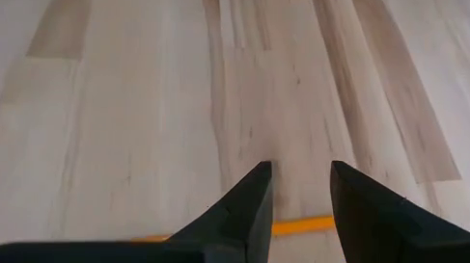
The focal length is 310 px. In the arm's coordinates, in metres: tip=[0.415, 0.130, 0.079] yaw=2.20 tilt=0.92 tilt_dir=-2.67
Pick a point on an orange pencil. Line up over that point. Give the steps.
Orange pencil: pixel (298, 225)
Where the gripper would land: (265, 226)
Error right in the image ≈ 0.019 m
Error up in the image ≈ 0.001 m
Image right, in the arm's axes = (cos(yaw), sin(yaw)) = (cos(2.20), sin(2.20)) = (-0.589, 0.808)
Image up, in the arm's axes = (-sin(yaw), cos(yaw)) = (-0.808, -0.589)
Move = error right × image right + error up × image up = 0.019 × (-0.589, 0.808) + 0.001 × (-0.808, -0.589) = (-0.012, 0.015) m
Target = tip + move = (0.415, 0.130) + (-0.012, 0.015) = (0.403, 0.145) m
Distance to move = √((-0.012)² + 0.015²) = 0.019 m
Lined up before moving (within 0.02 m)? 0.019 < 0.02, so yes
